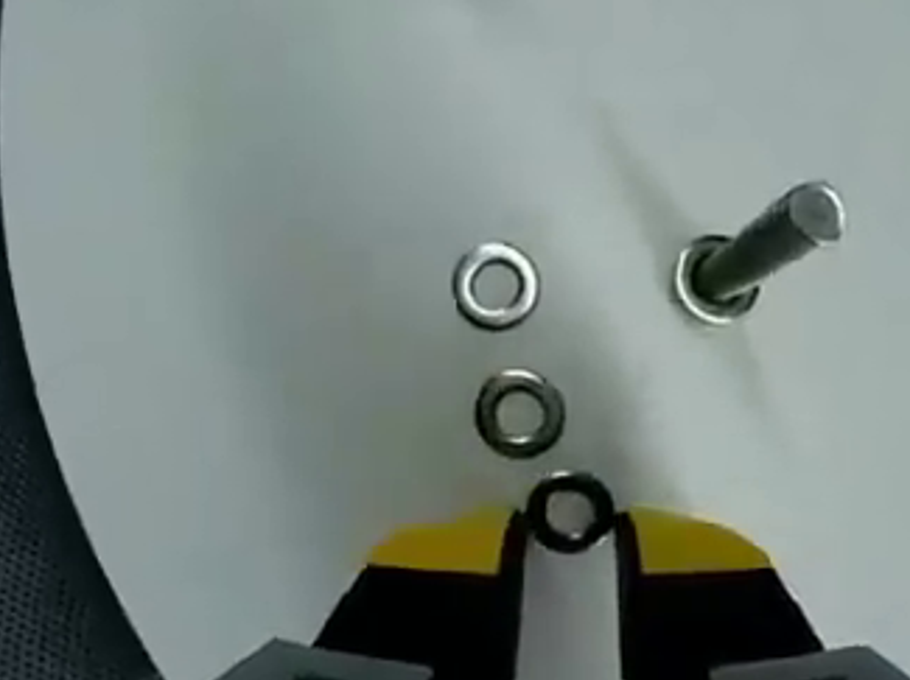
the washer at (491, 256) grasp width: 1.9 cm
